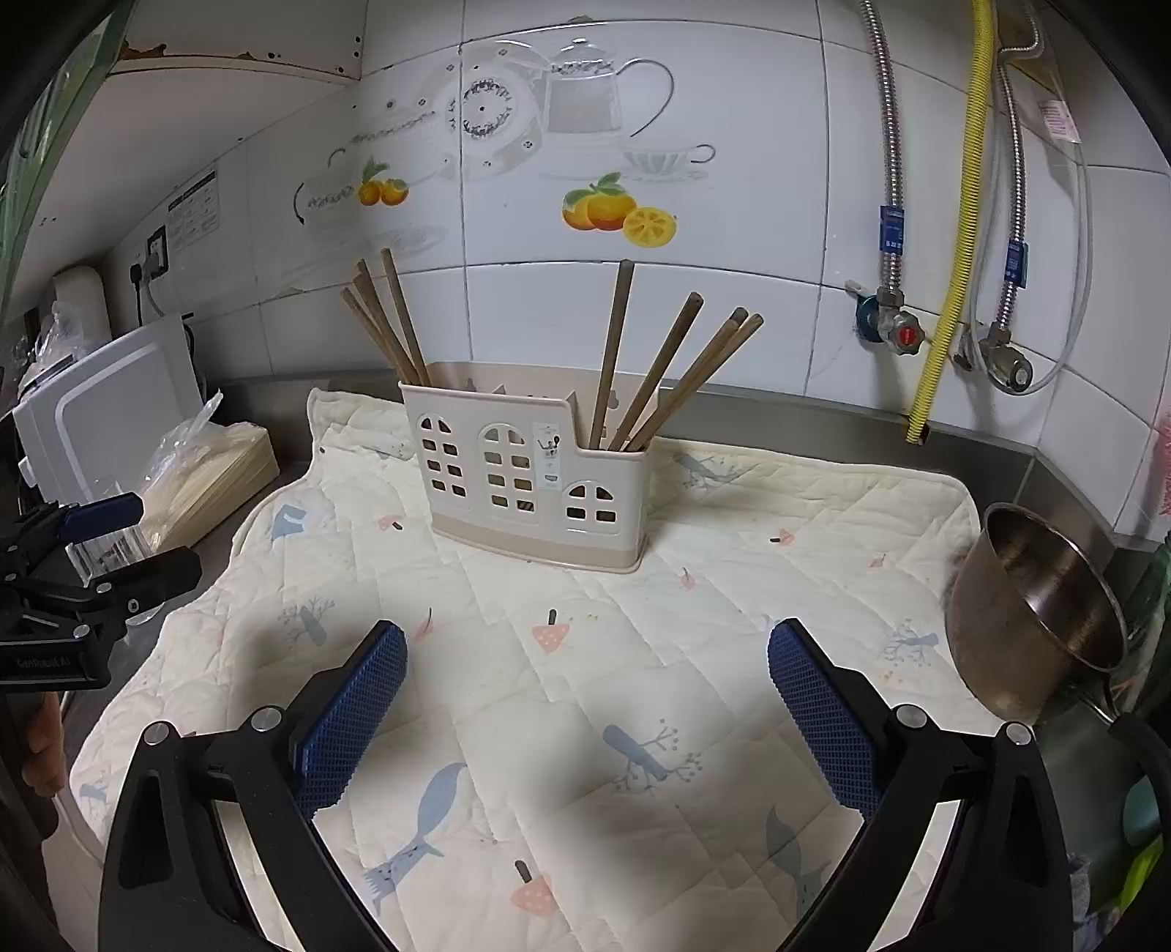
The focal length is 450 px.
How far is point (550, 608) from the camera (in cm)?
32.2
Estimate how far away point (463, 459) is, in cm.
33.6
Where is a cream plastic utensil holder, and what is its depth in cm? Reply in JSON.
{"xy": [510, 480], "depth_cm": 33.2}
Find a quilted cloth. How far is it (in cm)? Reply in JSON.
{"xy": [587, 768], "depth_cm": 21.8}
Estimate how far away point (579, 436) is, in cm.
35.3
